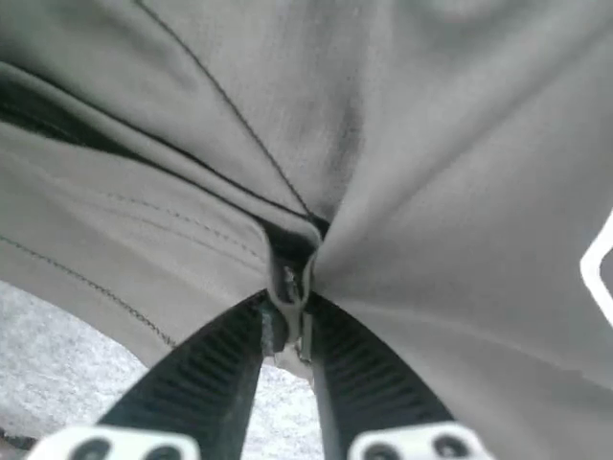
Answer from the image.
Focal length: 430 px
In terms of distance to the camera, between pixel (230, 146) and pixel (189, 419) the larger belongs to pixel (230, 146).
In camera coordinates, pixel (526, 200) has a depth of 4 inches.
Pixel (536, 160) is at a depth of 4 inches.
The camera is separated from pixel (445, 41) by 3 inches.
Going straight from pixel (397, 163) to pixel (189, 419) covers 3 inches.
